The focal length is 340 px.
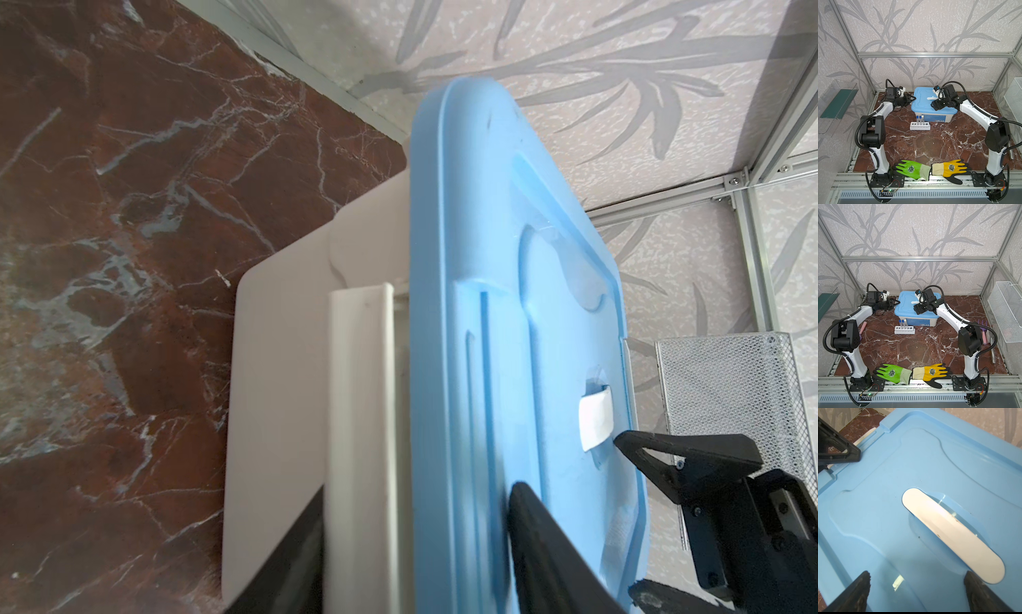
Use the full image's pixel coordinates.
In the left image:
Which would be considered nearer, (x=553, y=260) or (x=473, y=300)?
(x=473, y=300)

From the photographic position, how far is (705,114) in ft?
1.456

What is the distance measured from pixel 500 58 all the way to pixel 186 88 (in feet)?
0.893

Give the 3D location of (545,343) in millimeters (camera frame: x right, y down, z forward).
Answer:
(54, 14, 132)

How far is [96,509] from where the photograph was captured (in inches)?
6.40

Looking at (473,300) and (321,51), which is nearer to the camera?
(473,300)

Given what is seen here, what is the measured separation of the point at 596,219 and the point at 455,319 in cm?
80.0

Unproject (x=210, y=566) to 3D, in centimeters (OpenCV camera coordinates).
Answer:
(-10.8, 13.3, 19.5)

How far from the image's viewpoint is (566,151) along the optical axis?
51.3 centimetres

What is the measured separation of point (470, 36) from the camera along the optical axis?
304 mm

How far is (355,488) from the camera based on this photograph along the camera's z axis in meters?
0.080

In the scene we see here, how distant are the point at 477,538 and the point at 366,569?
0.025 meters

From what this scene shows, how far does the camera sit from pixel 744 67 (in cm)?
36.5

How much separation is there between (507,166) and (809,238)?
31.89 inches

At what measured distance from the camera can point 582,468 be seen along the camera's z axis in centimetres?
15.8

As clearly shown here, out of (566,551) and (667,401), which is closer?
(566,551)

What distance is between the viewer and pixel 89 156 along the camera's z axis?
0.175 m

